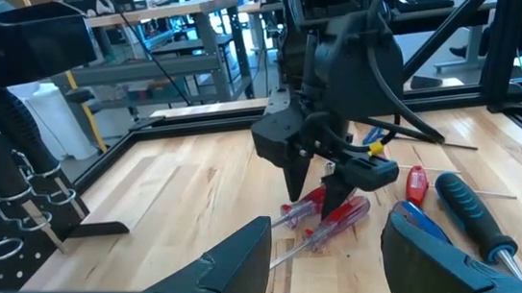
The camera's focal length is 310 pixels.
Q: The silver shaft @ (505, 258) left of the jaws?
A: no
Q: Along the camera's axes, how far is it from the silver shaft @ (505, 258) to the black-handled screwdriver @ (466, 209) in each of left/right, up/down and forward/back? Round it.
A: left by 1 centimetre; up by 4 centimetres; forward by 4 centimetres
